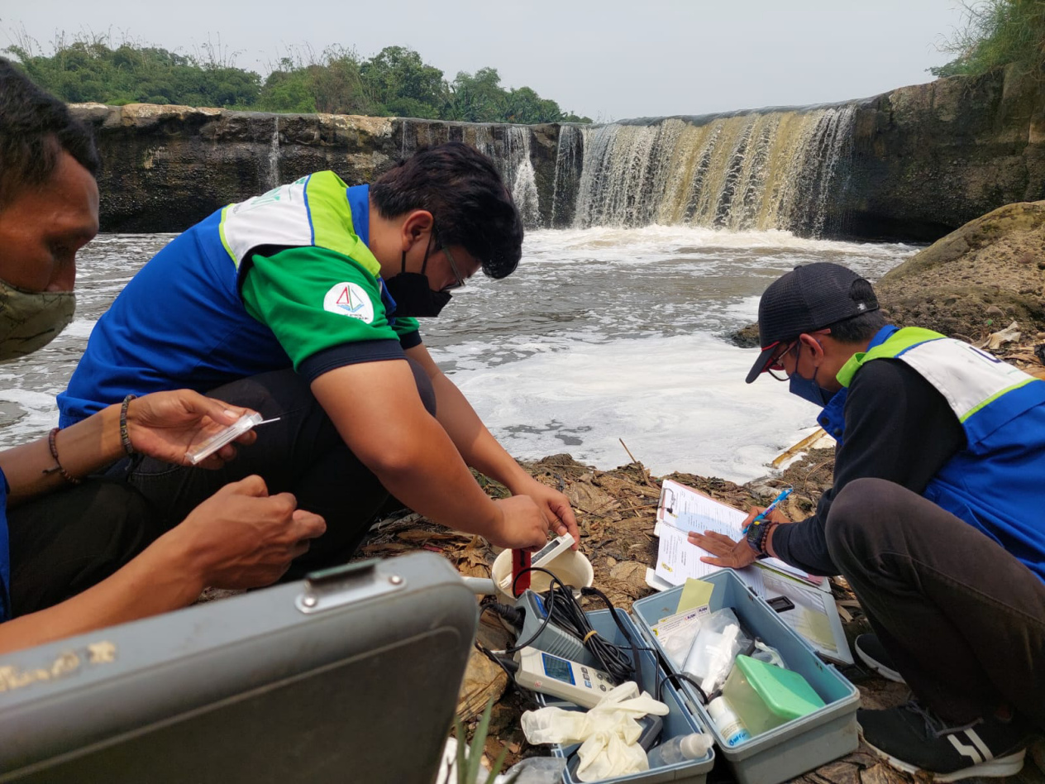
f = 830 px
Depth comparison of the briefcase latch and the black baseball cap at (x=806, y=306): the farther is the black baseball cap.
The physical length of the black baseball cap at (x=806, y=306) comes to roughly 0.27 meters.
From the viewpoint of this photo, the handheld measuring device at (x=561, y=677) is 1.22 meters away.
The real-world distance between the black baseball cap at (x=806, y=306) and the briefcase latch at (x=348, y=585) is approximately 1.12 meters.
Measured along its longest side, the briefcase latch is about 0.08 meters.
